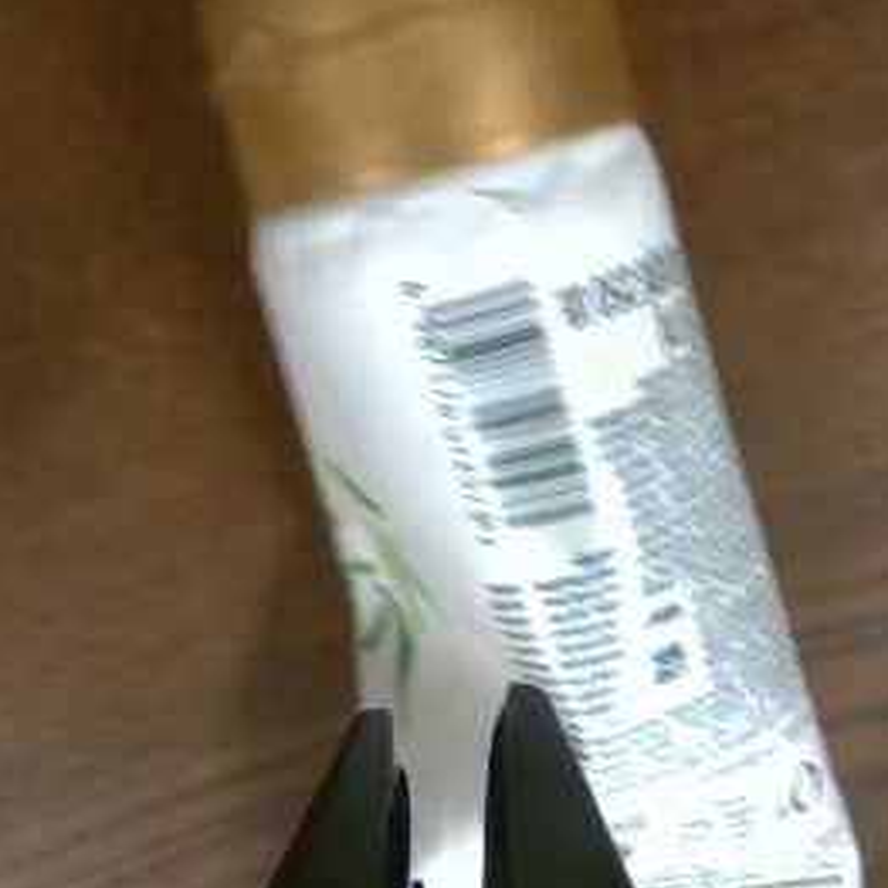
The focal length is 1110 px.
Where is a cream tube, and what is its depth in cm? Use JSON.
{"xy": [469, 259], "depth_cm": 11.5}
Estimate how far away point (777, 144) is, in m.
0.158
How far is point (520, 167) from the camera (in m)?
0.115
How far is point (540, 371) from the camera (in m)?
0.116
